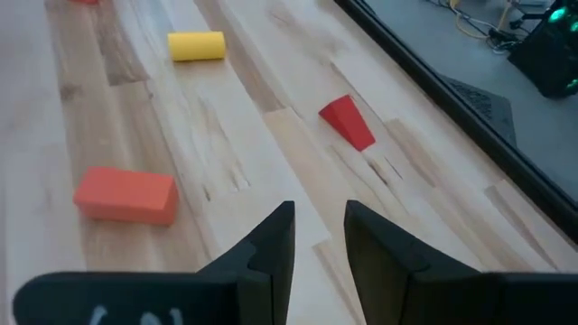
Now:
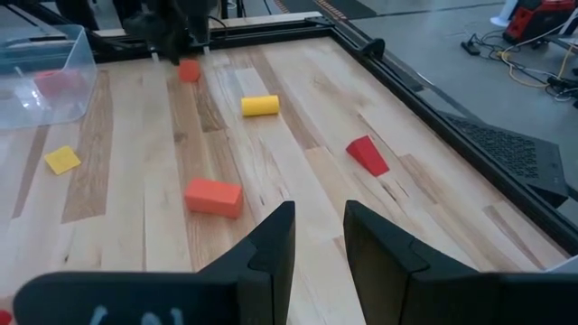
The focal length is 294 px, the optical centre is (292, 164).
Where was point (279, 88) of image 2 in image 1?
[224, 22]
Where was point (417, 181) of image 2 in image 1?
[409, 155]
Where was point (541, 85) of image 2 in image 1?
[482, 36]
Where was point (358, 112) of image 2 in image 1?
[331, 60]
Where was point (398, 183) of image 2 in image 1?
[388, 160]
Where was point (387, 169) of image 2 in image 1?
[374, 141]
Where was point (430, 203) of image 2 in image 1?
[426, 186]
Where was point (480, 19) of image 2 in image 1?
out of view
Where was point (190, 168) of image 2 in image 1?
[89, 144]
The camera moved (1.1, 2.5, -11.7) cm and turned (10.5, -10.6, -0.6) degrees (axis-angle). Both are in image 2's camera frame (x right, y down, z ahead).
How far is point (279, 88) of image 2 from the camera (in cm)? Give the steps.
In image 1: (224, 22)
Lens distortion: small
Corrected for the turn = (224, 22) rotated by (-10.5, 10.6, 0.6) degrees = (283, 86)
Parallax in x = 283 - 279 = 4 px, too small to triangulate
Depth by eye ≈ 55.5 cm
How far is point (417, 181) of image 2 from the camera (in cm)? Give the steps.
In image 1: (409, 155)
Lens distortion: small
Corrected for the turn = (409, 155) rotated by (-10.5, 10.6, 0.6) degrees = (480, 213)
Parallax in x = 480 - 417 = 63 px
Pixels from centre = 480 - 292 = 188 px
Depth = (focal length × move right - pixels from centre × move ahead) / parallax = (294 × 1.1 - 188 × (-11.7)) / 63 = (323.4 - (-2199.6)) / 63 = 2523 / 63 = 40.0 cm
